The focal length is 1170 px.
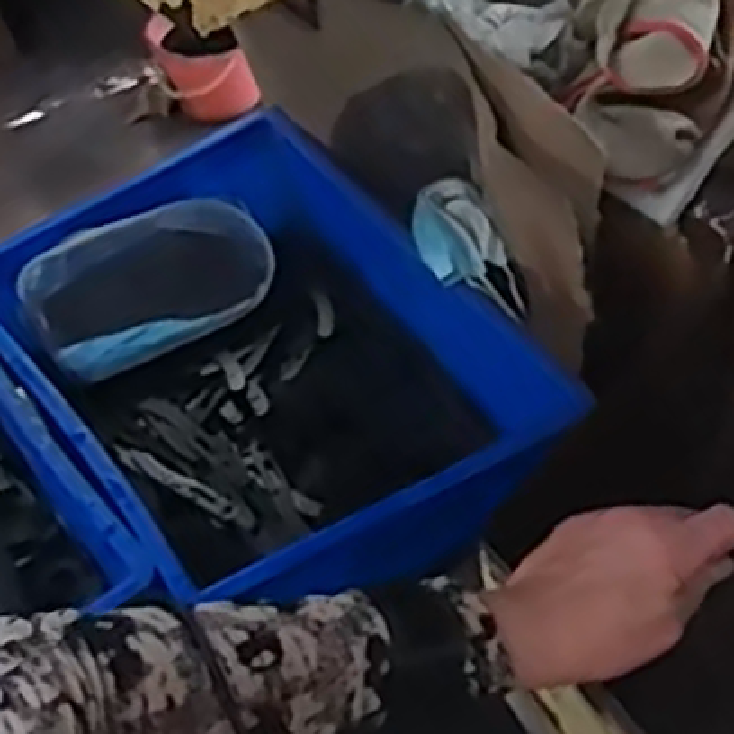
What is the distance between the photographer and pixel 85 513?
0.756 m

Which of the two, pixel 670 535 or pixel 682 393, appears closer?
pixel 670 535

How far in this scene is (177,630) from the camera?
1.430 feet

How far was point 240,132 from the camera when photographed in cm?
98.0

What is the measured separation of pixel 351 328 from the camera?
950mm

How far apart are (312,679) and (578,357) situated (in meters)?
0.358

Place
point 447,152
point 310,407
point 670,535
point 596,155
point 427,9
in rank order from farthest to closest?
1. point 310,407
2. point 447,152
3. point 427,9
4. point 596,155
5. point 670,535

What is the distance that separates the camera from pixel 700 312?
2.355ft

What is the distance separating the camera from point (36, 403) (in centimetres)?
80.8

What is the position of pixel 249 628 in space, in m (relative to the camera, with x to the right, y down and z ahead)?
(-0.044, 0.099, 0.450)

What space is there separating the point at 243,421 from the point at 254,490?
0.070 m

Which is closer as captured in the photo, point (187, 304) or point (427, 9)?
point (427, 9)

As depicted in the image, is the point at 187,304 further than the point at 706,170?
Yes

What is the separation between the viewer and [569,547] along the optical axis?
562mm

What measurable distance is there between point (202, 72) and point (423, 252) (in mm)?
1350

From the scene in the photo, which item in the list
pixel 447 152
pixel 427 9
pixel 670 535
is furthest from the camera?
pixel 447 152

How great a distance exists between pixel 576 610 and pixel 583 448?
23.9 centimetres

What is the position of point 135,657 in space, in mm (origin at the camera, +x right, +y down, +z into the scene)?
(-80, 101, 417)

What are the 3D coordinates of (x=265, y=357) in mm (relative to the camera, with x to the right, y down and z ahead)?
(-81, -8, 952)

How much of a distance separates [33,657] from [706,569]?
0.310 m

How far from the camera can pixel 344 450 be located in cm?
88.0

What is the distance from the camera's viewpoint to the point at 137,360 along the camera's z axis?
946 millimetres

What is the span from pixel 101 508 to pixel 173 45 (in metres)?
1.522
